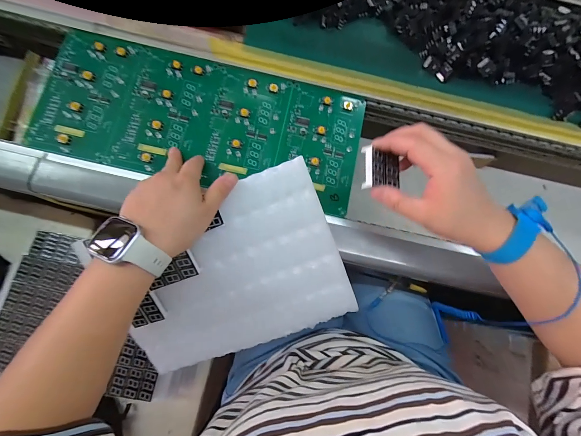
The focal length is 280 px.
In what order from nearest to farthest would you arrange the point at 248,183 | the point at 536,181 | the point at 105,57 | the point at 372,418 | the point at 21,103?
the point at 372,418, the point at 248,183, the point at 105,57, the point at 21,103, the point at 536,181

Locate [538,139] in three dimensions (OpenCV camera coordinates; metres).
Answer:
(0.344, -0.109, 0.393)

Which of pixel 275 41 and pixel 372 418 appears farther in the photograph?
pixel 275 41

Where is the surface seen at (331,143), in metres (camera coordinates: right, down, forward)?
(0.053, -0.097, 0.369)

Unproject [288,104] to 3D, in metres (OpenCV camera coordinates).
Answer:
(-0.003, -0.150, 0.375)

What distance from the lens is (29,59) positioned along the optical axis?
0.451 m

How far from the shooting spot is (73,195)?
1.082 ft

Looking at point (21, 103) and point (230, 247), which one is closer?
point (230, 247)

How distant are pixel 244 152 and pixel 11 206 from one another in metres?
0.531

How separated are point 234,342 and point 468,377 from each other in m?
0.663

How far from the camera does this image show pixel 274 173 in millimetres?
318

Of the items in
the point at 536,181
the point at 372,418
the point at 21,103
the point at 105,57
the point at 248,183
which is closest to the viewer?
the point at 372,418

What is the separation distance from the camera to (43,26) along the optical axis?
377 millimetres

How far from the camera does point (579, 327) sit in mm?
258

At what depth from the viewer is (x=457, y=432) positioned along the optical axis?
8.05 inches

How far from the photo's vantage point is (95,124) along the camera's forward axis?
1.156 feet

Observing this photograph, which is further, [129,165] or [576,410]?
[129,165]

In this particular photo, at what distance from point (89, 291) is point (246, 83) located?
0.297m

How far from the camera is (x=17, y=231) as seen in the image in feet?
1.810

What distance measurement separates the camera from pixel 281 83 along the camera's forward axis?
14.86 inches

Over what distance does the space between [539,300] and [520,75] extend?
306mm

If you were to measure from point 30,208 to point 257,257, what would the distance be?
21.19 inches

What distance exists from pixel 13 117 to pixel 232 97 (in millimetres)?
348
